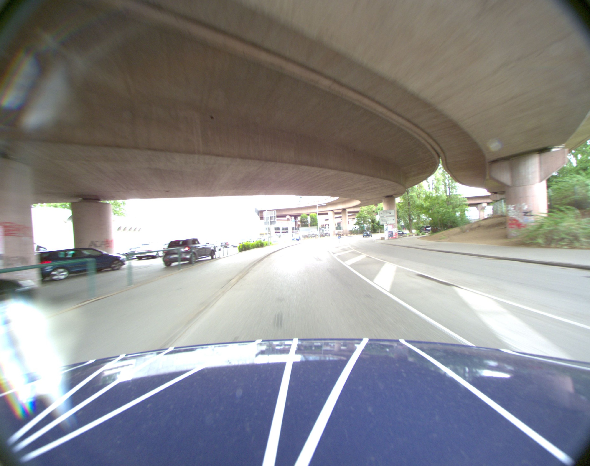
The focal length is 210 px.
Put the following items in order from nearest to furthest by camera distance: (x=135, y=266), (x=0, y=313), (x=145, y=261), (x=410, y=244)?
(x=0, y=313) < (x=135, y=266) < (x=145, y=261) < (x=410, y=244)

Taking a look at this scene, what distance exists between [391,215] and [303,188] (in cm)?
2045

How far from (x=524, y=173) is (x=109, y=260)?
2787 centimetres

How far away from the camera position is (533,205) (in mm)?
14681

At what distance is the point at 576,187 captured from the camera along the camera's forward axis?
16.0 meters

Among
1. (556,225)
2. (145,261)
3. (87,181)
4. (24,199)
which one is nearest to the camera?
(24,199)

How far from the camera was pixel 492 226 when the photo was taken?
21.0 metres

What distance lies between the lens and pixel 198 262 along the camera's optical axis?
46.5 ft

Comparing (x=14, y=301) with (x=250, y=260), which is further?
(x=250, y=260)

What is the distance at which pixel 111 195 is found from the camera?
13.4 m

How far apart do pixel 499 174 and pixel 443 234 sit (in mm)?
12584

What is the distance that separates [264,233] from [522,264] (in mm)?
62428

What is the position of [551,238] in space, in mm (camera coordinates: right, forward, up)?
(14451, 11744, -175)

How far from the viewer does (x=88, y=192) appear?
488 inches

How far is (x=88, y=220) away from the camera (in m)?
12.9

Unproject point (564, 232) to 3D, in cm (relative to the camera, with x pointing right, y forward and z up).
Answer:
(1478, 1141, 16)

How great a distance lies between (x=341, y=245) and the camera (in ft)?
83.3

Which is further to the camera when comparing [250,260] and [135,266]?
[135,266]

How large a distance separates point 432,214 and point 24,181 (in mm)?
38758

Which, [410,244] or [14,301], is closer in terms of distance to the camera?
[14,301]

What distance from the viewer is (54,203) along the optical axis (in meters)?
13.6

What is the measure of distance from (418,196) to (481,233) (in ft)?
140

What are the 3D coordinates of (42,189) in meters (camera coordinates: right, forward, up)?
(-13.44, 11.00, 2.40)
